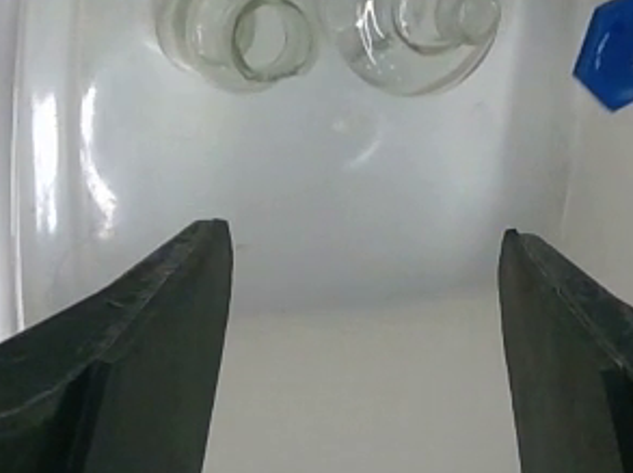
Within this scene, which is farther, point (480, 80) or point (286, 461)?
point (480, 80)

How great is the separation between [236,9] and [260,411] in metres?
0.155

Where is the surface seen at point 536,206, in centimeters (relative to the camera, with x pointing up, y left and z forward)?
(1.7, -12.0, 45.7)

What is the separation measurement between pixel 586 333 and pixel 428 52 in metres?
0.257

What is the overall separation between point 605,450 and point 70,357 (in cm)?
5.5

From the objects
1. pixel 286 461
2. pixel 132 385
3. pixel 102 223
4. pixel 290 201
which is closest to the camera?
pixel 132 385

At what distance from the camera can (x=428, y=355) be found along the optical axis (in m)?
0.393

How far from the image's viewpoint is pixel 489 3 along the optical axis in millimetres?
327

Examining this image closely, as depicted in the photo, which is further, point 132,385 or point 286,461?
point 286,461

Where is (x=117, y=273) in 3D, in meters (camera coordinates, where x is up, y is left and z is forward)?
(-0.015, 0.086, 0.380)

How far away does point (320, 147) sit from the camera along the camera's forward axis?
0.398 meters

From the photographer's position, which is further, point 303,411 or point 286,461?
point 303,411

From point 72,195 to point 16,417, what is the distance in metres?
0.304

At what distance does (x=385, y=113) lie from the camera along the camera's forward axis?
0.405 metres

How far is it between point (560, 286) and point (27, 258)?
0.294 m

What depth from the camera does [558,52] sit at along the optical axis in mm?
433

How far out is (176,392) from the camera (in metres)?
0.115

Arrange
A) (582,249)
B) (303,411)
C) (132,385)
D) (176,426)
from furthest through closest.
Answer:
(582,249) > (303,411) > (176,426) > (132,385)

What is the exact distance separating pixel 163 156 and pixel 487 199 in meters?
0.173

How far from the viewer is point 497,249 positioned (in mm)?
454

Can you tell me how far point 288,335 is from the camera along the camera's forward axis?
1.336 ft

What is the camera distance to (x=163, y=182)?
1.228ft

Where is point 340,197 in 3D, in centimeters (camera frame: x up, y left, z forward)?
(1.9, -1.2, 41.0)
